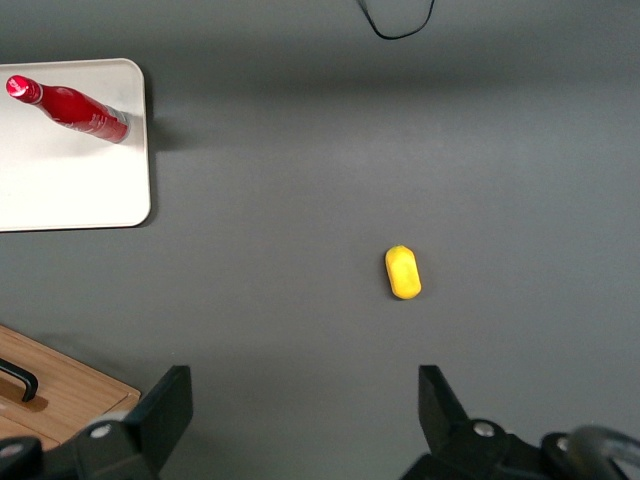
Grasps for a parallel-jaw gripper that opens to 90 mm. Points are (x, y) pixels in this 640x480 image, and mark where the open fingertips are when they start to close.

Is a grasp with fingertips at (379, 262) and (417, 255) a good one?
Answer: Yes

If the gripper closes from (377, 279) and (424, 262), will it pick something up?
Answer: Yes

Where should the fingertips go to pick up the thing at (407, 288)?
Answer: [[381, 276], [420, 267]]

